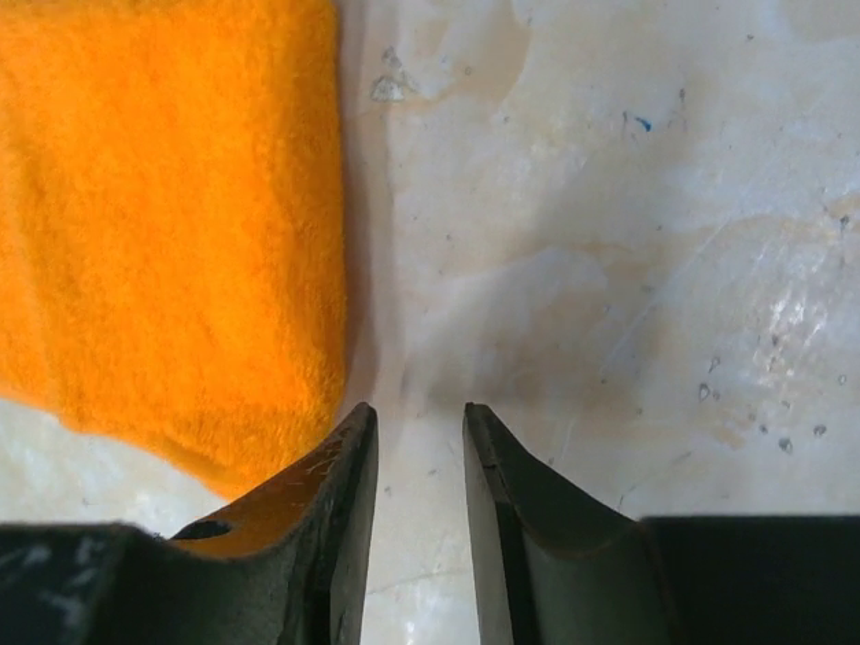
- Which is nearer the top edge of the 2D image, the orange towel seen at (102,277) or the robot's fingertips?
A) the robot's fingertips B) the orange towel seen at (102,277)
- B
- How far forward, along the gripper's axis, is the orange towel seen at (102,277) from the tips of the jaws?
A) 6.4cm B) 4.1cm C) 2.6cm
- B
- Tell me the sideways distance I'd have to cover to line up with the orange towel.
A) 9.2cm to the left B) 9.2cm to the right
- A
